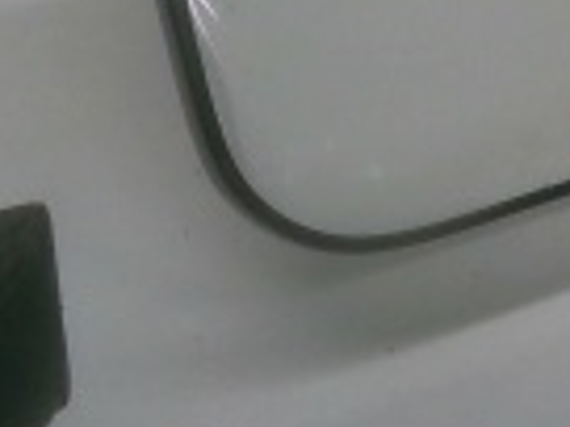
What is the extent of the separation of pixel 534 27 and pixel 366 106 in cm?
4.1

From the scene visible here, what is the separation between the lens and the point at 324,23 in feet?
0.55

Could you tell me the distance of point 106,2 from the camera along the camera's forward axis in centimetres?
27.5

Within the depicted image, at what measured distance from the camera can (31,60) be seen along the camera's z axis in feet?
0.83

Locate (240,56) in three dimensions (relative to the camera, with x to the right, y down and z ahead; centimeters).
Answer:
(-0.7, -2.8, 16.2)

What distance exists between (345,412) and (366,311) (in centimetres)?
2.5

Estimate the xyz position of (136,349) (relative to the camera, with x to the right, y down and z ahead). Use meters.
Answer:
(-0.029, 0.027, 0.184)

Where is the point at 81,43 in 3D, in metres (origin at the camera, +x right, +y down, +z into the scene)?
(-0.056, -0.048, 0.259)

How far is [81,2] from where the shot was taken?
0.901 feet

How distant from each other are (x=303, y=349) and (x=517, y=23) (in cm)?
7.9

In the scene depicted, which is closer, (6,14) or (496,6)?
(496,6)

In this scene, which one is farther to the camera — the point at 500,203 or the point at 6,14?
the point at 6,14

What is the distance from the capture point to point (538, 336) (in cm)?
18.7

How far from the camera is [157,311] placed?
19.1cm

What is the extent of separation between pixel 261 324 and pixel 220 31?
0.06 m

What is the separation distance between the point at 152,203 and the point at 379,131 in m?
0.07

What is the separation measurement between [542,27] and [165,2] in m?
0.08

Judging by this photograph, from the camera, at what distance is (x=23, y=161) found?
0.732ft

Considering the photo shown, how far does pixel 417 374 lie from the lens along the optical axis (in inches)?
7.08

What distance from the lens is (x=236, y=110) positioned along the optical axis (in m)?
0.16
